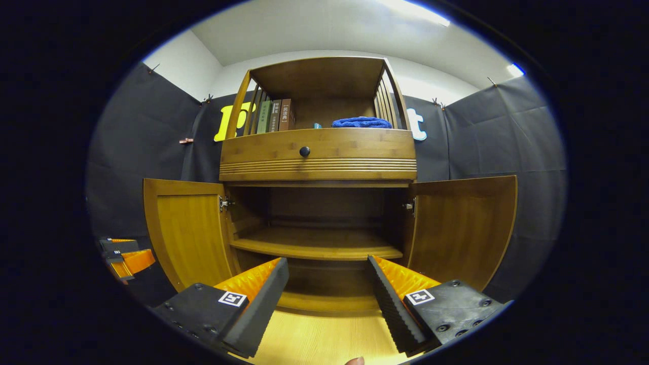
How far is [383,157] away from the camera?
372 mm

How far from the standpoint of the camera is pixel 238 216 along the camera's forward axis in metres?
0.490

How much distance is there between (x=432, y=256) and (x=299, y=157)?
0.401m

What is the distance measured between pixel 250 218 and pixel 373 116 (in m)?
0.822

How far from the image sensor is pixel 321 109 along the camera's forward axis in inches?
30.59

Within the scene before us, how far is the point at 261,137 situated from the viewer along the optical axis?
1.298ft

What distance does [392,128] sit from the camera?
1.754 ft

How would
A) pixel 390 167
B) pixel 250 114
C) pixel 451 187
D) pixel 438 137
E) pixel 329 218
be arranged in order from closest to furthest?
1. pixel 451 187
2. pixel 390 167
3. pixel 250 114
4. pixel 329 218
5. pixel 438 137

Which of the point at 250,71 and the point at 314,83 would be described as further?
the point at 314,83

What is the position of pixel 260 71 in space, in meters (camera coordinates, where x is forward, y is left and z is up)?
(0.472, 0.272, 0.541)

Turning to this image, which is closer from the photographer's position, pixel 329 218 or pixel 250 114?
pixel 250 114

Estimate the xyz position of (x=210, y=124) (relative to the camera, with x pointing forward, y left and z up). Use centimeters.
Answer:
(82.6, 78.3, 47.5)

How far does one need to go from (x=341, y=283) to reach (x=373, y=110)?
3.340ft

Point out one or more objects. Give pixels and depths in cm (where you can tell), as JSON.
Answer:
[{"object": "bare inner shelf", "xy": [314, 246], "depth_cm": 48.3}, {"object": "folded blue cloth", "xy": [361, 122], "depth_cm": 47.1}, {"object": "floor", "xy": [314, 339]}, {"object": "wooden shoe cabinet", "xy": [317, 152], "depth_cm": 38.2}]

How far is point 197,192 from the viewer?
0.994ft

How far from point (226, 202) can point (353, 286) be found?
646 millimetres

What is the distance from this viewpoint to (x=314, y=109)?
776 mm

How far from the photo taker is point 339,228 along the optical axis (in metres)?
0.701
